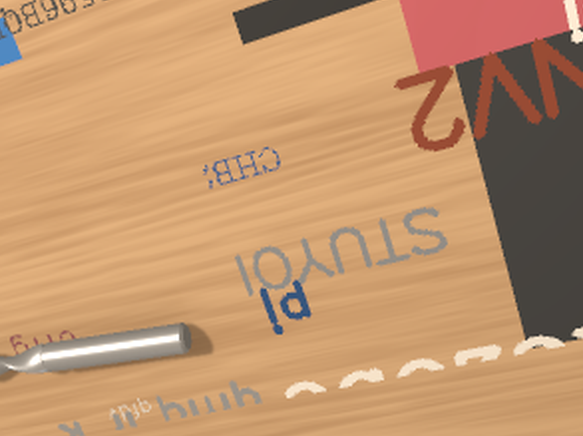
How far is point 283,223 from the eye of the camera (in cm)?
14.4

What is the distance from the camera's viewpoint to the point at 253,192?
0.468ft

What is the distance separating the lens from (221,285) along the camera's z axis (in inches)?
5.93

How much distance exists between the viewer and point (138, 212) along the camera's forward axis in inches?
5.78

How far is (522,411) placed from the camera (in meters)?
0.15
